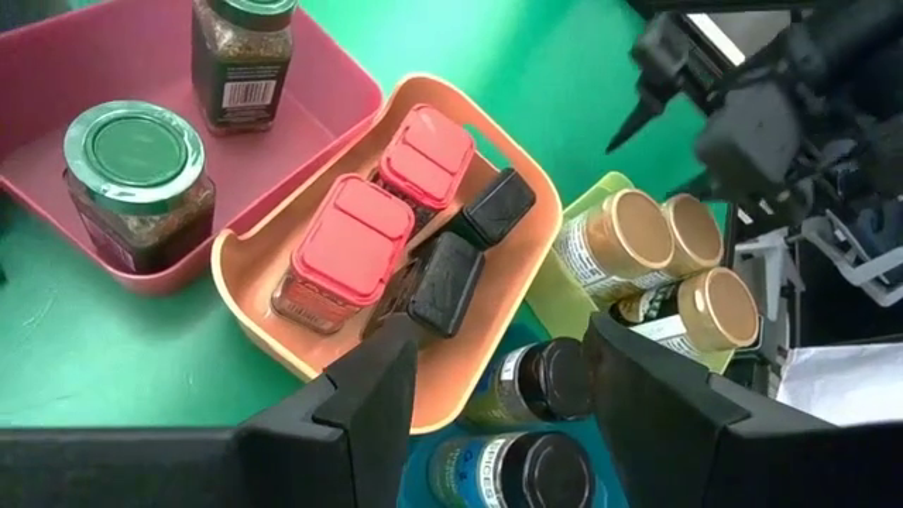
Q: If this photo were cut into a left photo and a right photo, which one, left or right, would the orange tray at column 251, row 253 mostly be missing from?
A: Right
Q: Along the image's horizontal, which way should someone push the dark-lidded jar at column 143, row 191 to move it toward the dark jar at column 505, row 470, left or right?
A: Right
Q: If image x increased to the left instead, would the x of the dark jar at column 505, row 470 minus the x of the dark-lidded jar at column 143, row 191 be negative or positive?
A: Negative
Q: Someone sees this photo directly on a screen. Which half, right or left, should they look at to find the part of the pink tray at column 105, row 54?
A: Left
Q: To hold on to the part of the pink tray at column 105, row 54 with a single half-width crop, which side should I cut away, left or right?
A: Right
